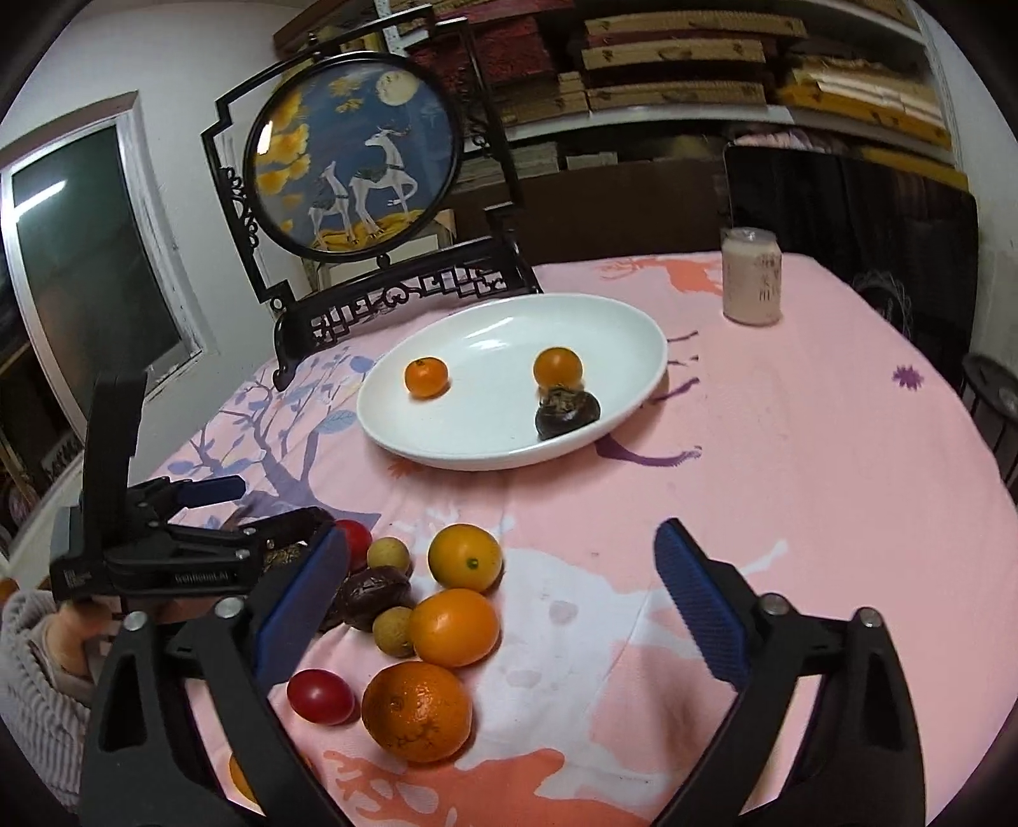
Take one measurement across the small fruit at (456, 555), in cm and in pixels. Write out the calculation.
Physical size: about 3.6 cm
Endpoints: (428, 552), (502, 561)
Size in pixels = sqrt((502 - 428)^2 + (561 - 552)^2) = 75 px
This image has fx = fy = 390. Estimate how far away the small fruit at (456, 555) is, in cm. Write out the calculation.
Distance from the camera = focal length * physical size / size in pixels = 390 * 3.6 / 75 = 18.7 cm
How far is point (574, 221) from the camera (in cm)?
106.2
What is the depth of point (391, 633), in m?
0.155
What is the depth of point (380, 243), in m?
0.475
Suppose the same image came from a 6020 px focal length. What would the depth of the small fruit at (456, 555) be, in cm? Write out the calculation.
Distance from the camera = focal length * physical size / size in pixels = 6020 * 3.6 / 75 = 289.0 cm
